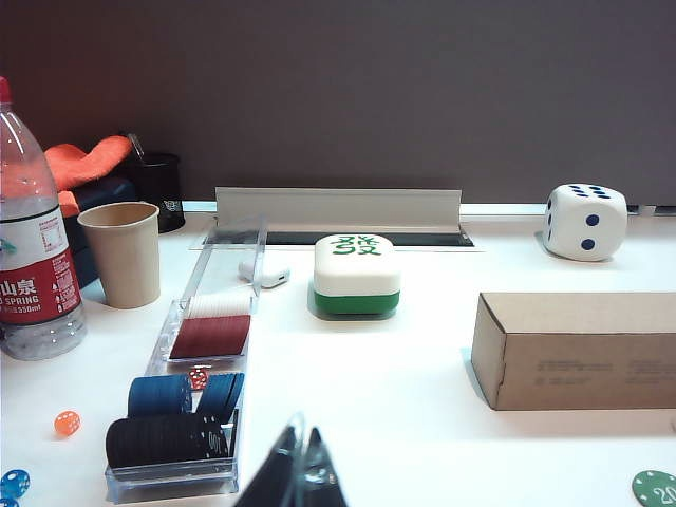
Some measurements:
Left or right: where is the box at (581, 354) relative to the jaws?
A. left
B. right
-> B.
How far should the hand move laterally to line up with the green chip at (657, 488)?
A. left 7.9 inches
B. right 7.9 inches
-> B.
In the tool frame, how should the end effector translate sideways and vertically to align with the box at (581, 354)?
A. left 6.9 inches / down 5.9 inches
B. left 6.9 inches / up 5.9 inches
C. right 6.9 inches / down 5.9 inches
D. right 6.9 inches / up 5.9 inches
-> C.
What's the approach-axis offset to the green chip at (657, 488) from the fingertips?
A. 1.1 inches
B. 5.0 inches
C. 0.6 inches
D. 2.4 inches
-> B.
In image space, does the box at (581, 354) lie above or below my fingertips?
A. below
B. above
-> B.
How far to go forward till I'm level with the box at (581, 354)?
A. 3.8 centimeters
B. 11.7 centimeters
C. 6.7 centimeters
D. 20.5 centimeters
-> D.
